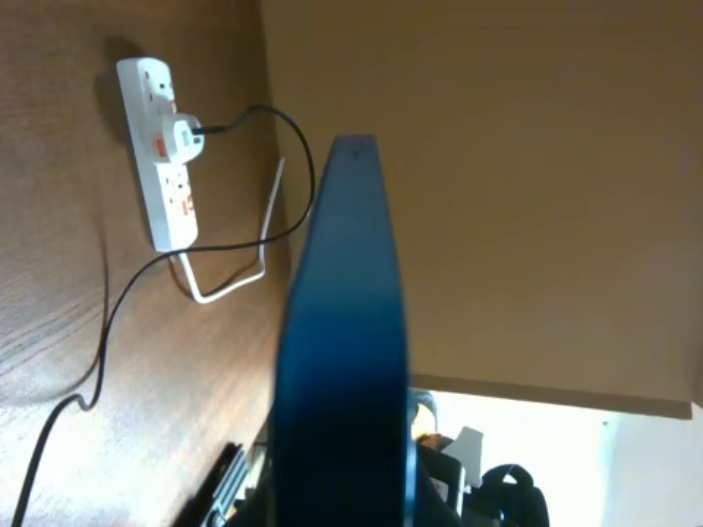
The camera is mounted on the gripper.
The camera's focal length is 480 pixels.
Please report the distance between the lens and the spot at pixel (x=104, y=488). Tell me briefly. 47.3 cm from the camera.
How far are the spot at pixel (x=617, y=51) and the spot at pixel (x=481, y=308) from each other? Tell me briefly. Looks like 48.0 cm.
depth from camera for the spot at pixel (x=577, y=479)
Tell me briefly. Somewhere near 289.8 cm.
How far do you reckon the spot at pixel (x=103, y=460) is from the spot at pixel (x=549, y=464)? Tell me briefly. Best guess: 304.1 cm.
